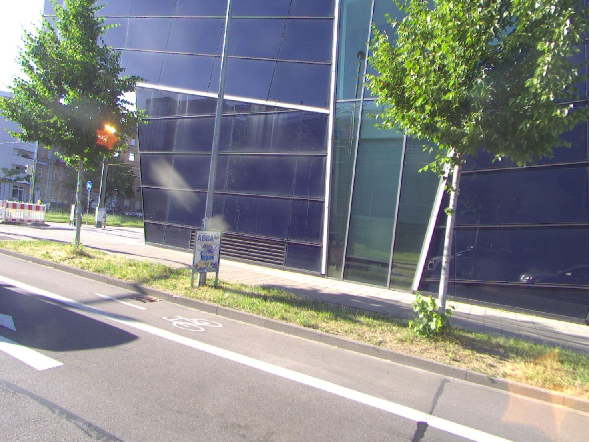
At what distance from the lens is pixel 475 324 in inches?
317

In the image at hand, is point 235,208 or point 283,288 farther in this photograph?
point 235,208

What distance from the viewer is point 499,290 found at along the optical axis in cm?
1002

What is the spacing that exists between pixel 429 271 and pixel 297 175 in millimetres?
4792

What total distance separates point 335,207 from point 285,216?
1.73 meters

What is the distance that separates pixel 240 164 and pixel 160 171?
395 cm

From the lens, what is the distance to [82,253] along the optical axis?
1067cm

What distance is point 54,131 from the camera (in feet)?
32.7

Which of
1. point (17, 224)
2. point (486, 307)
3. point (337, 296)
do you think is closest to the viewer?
point (337, 296)

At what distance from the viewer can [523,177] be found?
32.7ft

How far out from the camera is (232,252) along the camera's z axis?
1376cm

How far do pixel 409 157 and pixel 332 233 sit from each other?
299cm

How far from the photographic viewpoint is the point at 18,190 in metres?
68.6

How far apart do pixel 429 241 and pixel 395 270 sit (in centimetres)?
119

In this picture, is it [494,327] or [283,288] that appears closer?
[494,327]

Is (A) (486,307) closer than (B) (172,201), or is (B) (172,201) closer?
(A) (486,307)

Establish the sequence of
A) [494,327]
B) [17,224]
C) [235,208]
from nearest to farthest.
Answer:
[494,327] < [235,208] < [17,224]

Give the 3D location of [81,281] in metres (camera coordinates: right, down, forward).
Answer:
(-4.59, 1.25, 8.12)

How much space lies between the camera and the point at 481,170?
10.4 metres

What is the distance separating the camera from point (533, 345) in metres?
6.81

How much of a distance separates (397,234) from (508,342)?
15.3ft

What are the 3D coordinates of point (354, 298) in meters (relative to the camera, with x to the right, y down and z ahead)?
(1.39, 1.74, 9.36)

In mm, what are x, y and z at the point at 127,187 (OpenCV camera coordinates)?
(-32566, -6360, 74396)
